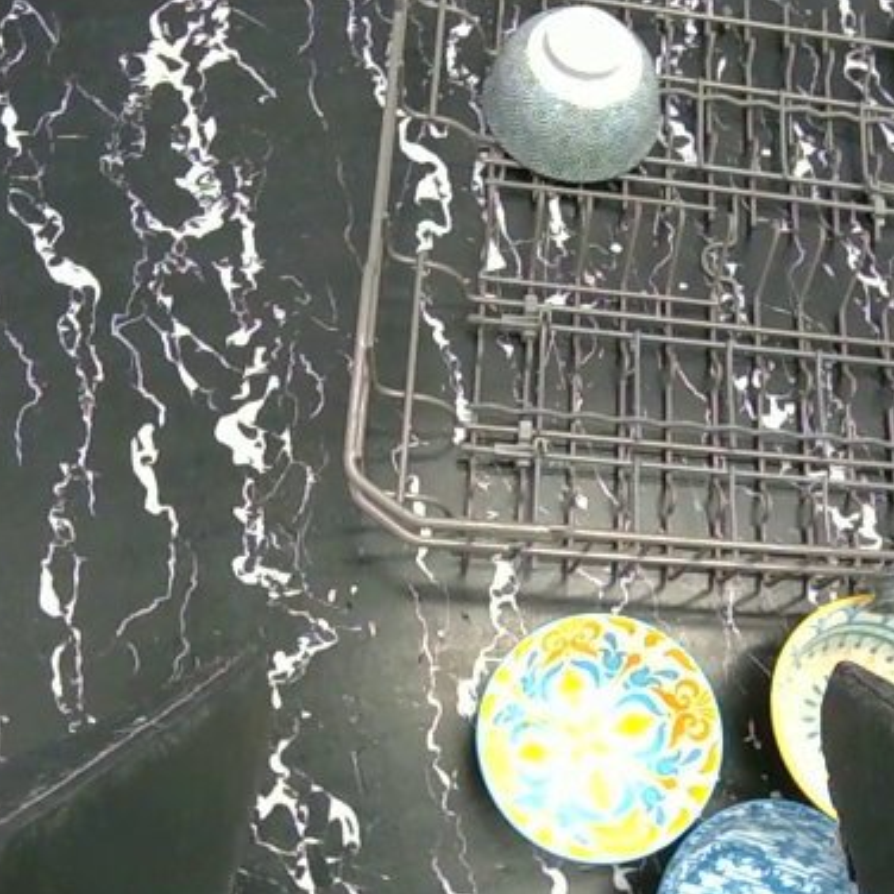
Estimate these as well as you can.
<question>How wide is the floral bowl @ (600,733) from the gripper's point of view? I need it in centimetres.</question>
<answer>12.0 centimetres</answer>
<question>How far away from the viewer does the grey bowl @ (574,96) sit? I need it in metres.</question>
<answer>0.550 metres</answer>
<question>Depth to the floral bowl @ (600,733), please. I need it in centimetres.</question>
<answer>49.8 centimetres</answer>
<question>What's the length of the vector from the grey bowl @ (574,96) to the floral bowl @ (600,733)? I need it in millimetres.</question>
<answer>371 millimetres</answer>
